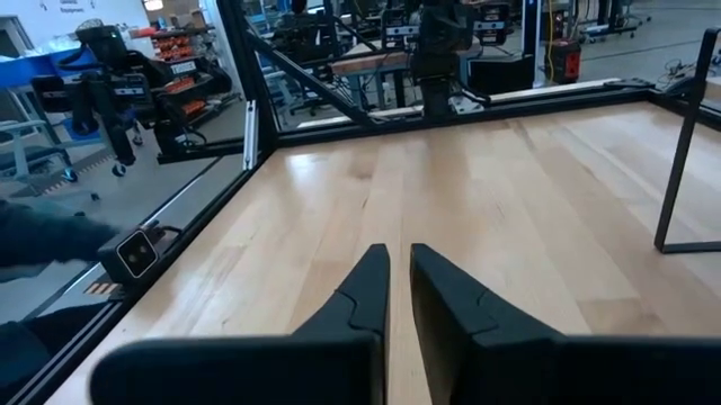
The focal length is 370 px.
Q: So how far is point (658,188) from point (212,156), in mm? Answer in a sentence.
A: The 3D distance between point (658,188) and point (212,156) comes to 789 mm.
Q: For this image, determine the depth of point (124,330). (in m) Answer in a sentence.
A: Point (124,330) is at a depth of 0.353 m.
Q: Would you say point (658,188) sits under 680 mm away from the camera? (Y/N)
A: Y.
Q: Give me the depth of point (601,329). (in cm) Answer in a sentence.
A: The estimated depth of point (601,329) from the camera is 25.8 cm.
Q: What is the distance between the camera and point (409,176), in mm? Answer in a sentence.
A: Along the camera's viewing axis, point (409,176) is 548 mm out.
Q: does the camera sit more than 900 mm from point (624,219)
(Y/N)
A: N.
